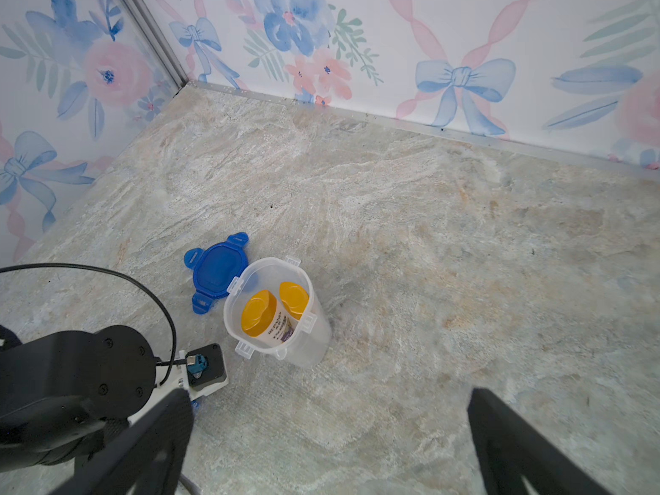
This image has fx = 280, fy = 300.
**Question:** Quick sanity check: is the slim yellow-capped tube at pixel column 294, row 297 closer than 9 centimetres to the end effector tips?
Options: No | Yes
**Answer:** No

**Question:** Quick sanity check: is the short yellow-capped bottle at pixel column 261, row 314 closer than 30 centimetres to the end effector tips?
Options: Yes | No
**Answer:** Yes

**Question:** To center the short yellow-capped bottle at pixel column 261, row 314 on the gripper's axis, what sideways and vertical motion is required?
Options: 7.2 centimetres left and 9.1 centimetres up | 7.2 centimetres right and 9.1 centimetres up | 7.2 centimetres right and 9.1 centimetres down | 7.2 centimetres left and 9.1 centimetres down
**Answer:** 7.2 centimetres left and 9.1 centimetres down

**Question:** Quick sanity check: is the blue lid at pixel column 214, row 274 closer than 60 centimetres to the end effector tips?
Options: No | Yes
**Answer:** Yes

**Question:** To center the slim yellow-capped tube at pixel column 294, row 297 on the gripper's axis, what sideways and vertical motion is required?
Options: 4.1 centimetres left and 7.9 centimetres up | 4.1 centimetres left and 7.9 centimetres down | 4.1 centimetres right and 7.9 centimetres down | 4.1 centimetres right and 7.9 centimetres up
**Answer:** 4.1 centimetres left and 7.9 centimetres down

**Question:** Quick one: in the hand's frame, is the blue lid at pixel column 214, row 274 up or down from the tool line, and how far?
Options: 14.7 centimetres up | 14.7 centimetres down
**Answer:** 14.7 centimetres down

